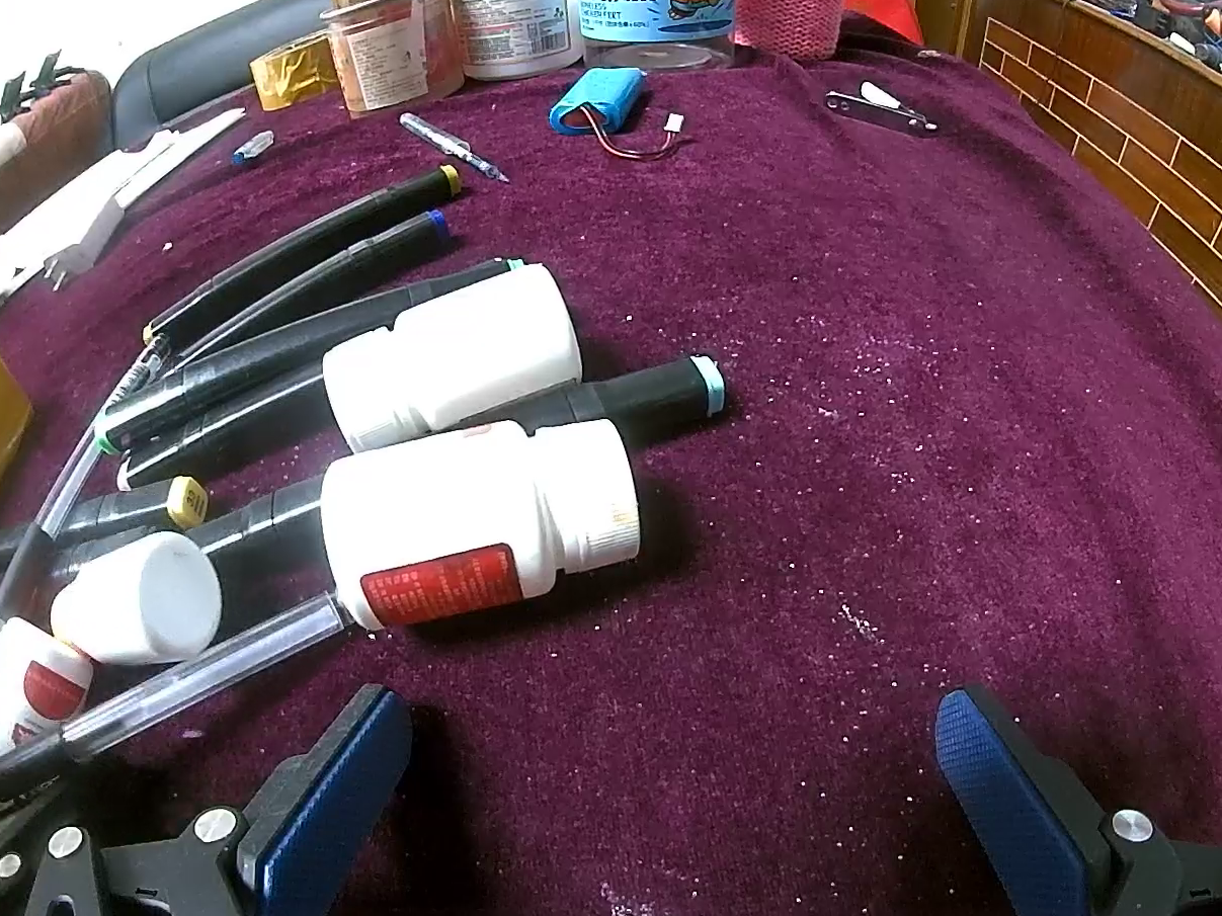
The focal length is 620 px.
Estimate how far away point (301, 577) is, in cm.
12.7
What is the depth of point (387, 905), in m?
0.090
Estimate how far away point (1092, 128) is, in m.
0.631
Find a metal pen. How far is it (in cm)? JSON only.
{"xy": [423, 130], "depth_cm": 26.5}
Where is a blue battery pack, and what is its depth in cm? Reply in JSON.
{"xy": [609, 93], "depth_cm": 25.0}
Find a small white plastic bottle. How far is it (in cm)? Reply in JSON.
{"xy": [435, 527], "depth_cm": 10.0}
